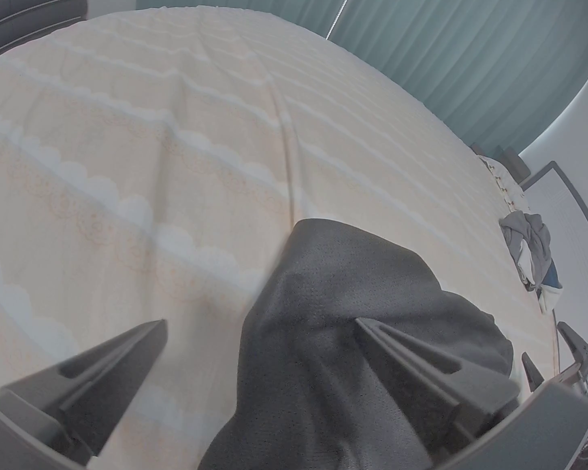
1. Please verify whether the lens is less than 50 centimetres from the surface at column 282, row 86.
yes
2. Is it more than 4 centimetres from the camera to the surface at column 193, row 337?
yes
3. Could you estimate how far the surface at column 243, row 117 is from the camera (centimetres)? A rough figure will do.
17
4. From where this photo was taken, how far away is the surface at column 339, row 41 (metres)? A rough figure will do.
1.04
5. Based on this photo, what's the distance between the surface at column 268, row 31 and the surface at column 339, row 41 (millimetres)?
971
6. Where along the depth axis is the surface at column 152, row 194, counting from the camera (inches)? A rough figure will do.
4
